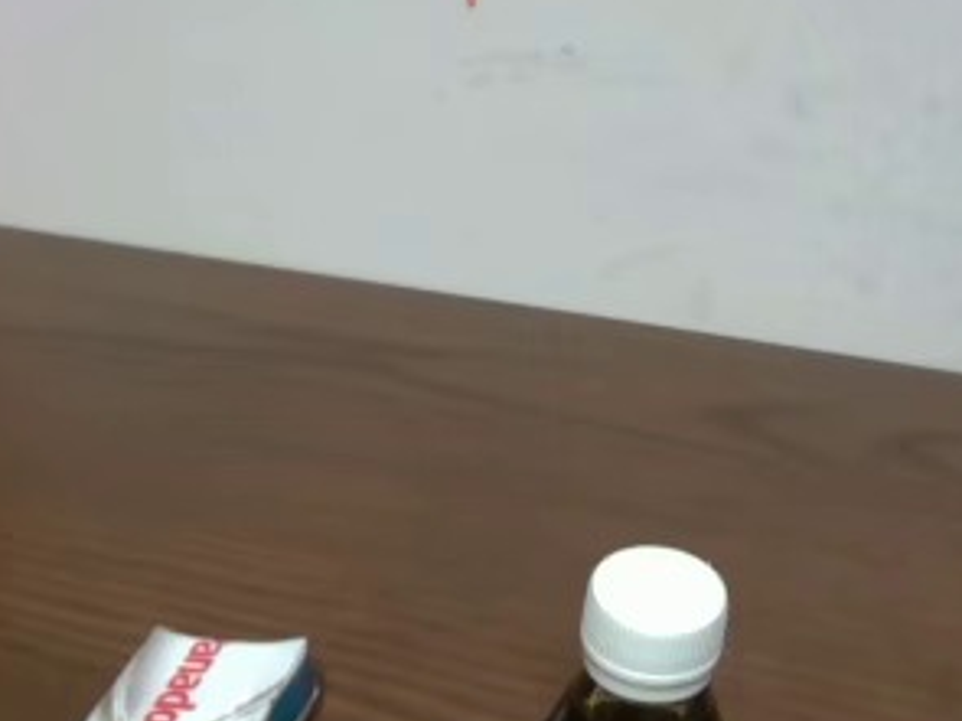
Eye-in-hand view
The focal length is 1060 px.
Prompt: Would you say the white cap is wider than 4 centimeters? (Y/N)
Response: N

